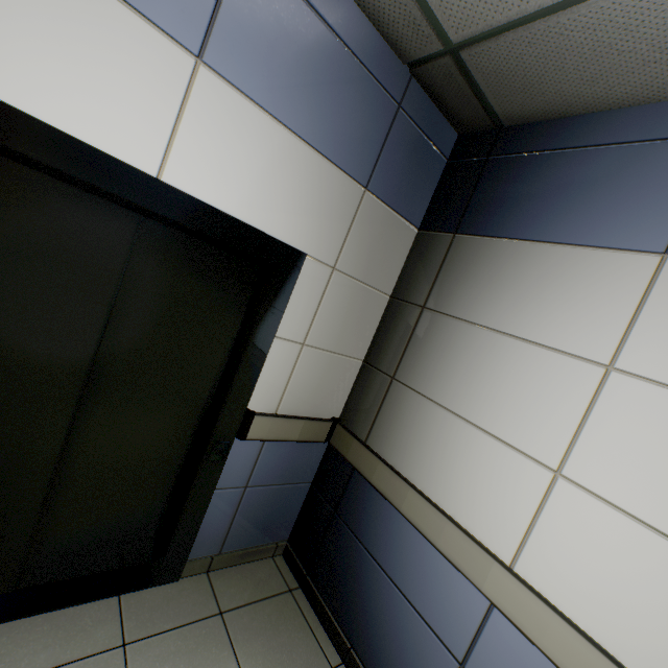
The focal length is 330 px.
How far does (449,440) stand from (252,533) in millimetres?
1528

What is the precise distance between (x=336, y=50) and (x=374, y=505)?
2.50m

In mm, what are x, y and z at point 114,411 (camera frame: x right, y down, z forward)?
(-1091, 386, 1659)

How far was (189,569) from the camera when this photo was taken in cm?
207

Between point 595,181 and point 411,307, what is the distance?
3.64ft

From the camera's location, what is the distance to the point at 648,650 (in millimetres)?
1143

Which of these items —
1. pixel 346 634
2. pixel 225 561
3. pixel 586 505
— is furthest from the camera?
pixel 225 561

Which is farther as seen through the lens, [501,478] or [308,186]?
[308,186]

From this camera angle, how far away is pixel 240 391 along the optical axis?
1875mm

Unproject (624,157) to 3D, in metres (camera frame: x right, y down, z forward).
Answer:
(1.33, -0.81, 1.53)

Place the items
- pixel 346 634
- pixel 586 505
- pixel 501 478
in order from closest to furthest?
pixel 586 505
pixel 501 478
pixel 346 634

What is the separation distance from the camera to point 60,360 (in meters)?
1.46

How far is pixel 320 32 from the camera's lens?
5.12 feet

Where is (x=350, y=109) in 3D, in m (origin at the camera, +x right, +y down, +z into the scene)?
(0.09, -1.19, 1.76)

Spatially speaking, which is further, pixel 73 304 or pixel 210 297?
pixel 210 297

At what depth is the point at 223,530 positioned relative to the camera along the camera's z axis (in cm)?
216

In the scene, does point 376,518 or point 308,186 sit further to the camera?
point 376,518

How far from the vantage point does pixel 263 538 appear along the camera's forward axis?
2.40m

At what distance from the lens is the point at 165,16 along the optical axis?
1229mm

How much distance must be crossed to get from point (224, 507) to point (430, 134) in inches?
107

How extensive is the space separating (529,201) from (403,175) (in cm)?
75

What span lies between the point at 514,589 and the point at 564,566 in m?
0.23

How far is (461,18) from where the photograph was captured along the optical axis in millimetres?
1472
